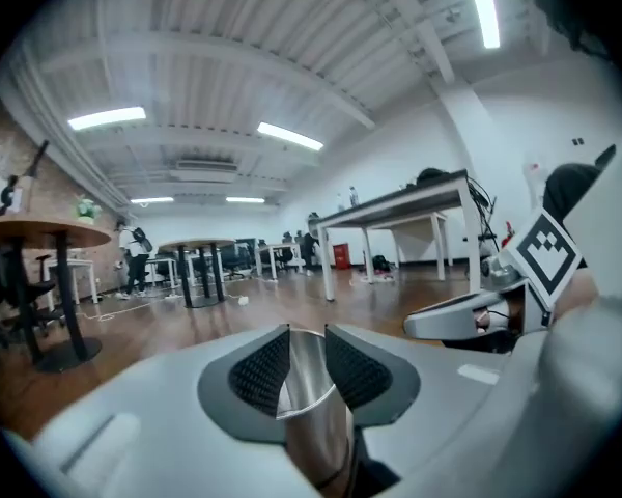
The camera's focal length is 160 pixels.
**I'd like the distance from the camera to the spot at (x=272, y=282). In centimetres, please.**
292.1 centimetres

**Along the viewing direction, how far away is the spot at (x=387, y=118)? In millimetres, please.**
2291 millimetres

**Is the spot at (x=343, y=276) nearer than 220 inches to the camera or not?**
Yes

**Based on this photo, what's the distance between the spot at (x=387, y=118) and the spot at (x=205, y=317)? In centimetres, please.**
407.8 centimetres

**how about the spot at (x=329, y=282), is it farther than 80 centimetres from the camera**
Yes

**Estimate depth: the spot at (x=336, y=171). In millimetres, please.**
3526 millimetres

